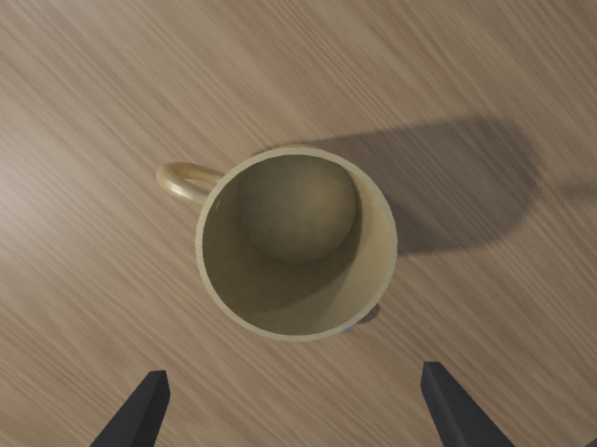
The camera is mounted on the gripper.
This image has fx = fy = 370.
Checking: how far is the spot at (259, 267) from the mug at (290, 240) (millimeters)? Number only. 41
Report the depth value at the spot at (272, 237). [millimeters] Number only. 275
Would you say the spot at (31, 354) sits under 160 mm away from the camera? No
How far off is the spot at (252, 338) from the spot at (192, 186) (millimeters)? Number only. 164
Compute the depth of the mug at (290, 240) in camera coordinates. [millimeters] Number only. 275
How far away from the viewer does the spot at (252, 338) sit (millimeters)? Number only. 298
